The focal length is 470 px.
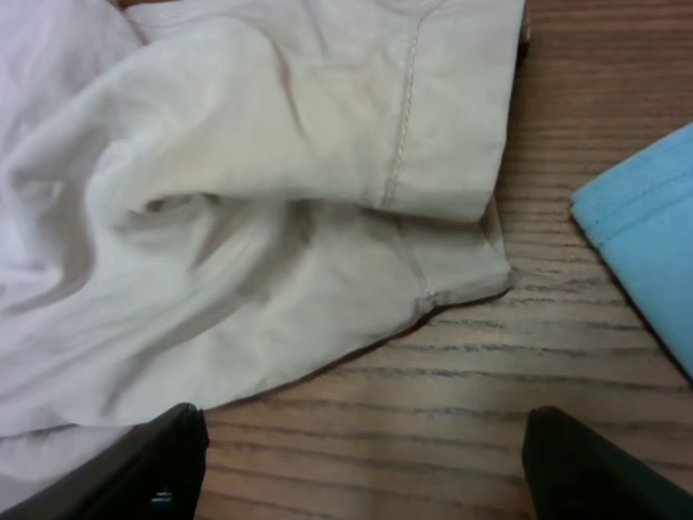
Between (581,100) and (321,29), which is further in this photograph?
(321,29)

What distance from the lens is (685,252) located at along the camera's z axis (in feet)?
0.440

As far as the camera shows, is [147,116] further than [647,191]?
Yes

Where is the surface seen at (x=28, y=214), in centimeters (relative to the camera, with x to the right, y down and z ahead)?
(-12.9, -1.8, 19.3)

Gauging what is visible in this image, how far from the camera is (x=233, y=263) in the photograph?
0.171 metres

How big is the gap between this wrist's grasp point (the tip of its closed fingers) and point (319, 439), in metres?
0.074

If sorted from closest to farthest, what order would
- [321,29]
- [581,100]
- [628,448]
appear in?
[628,448] → [581,100] → [321,29]

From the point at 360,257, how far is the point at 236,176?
5.0cm

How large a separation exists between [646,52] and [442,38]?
0.278ft

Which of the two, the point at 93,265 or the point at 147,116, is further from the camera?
the point at 93,265

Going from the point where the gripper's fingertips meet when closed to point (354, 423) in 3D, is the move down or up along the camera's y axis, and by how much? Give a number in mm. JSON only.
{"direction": "down", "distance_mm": 21}

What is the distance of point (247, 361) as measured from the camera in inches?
6.77

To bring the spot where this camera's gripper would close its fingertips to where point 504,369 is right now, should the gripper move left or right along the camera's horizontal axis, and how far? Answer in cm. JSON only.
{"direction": "right", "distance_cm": 4.8}

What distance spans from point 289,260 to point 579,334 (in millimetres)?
101

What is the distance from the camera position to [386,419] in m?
0.157

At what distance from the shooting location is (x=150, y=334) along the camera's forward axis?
18.0 centimetres

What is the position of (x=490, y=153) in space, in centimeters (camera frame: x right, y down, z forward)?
(3.9, -2.9, 12.5)

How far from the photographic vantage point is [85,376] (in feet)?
0.607

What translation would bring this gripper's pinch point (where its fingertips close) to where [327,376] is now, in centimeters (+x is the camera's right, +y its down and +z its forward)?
(-1.0, 0.7, 7.3)

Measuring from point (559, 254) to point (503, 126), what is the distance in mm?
53

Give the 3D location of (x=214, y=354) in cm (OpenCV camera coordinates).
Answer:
(-4.9, 3.5, 17.7)

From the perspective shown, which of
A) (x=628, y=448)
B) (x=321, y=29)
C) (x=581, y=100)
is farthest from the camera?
(x=321, y=29)

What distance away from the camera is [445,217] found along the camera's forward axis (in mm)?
136

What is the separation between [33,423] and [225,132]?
0.464ft

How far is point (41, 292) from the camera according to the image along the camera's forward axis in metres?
0.197

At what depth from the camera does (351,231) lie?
0.546ft

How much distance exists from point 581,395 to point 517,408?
1.9 centimetres
